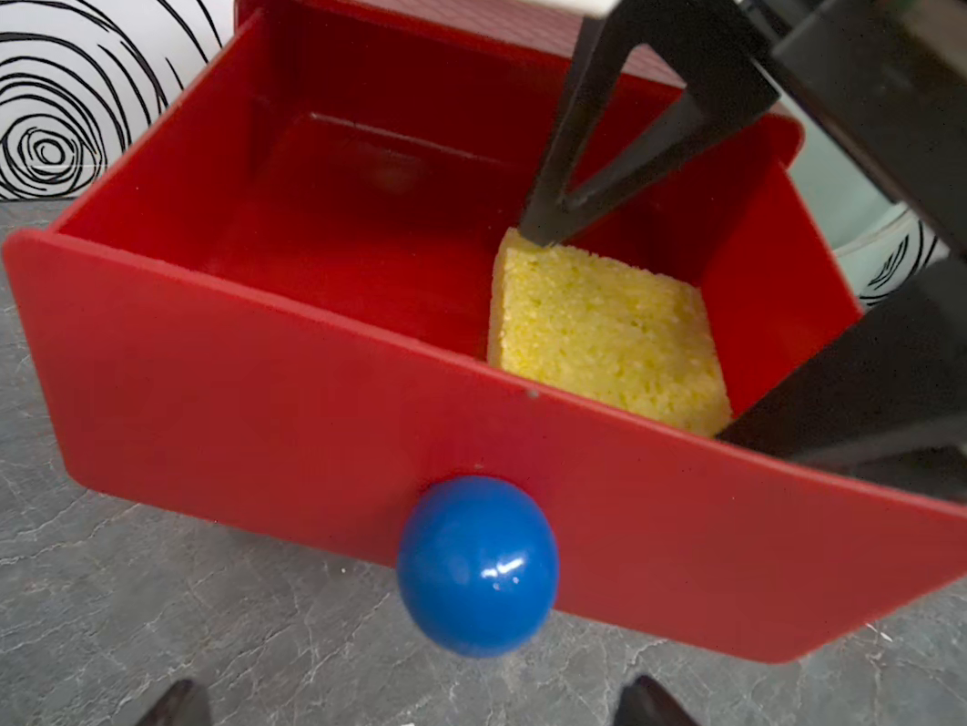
[request] Suppose scene points in front of the lens get negative z values. Which object's z is the maximum of the two, the blue knob or the yellow sponge?
a: the blue knob
b: the yellow sponge
[reply] a
[request] Would an on-camera flash light the yellow sponge more strongly than the blue knob?
a: yes
b: no
[reply] b
